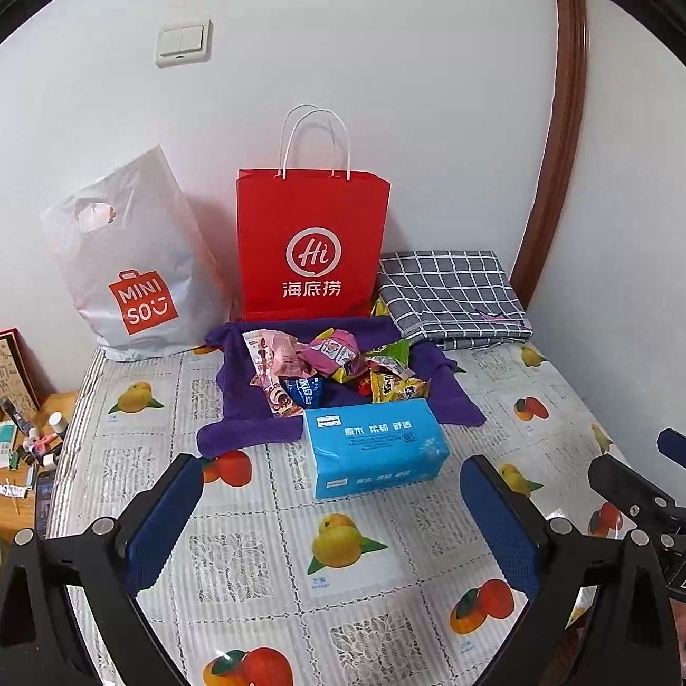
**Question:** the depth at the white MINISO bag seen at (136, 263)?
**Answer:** 36.1 cm.

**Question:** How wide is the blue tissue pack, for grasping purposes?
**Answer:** 9.9 cm.

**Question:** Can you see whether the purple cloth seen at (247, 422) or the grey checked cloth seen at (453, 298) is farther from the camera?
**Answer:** The grey checked cloth.

